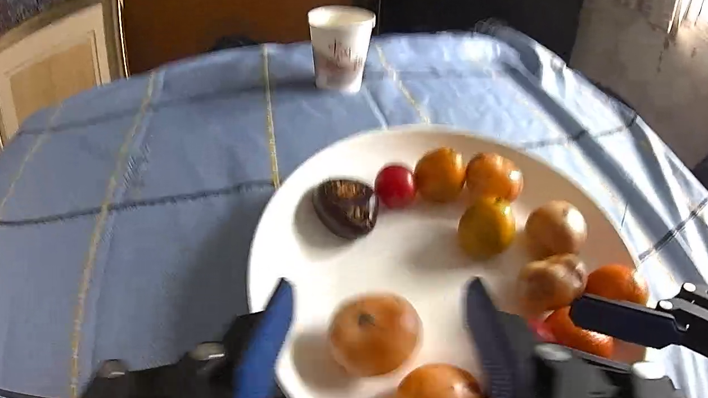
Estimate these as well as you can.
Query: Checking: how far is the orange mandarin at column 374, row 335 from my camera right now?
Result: 5.7in
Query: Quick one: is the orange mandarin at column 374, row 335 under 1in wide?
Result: no
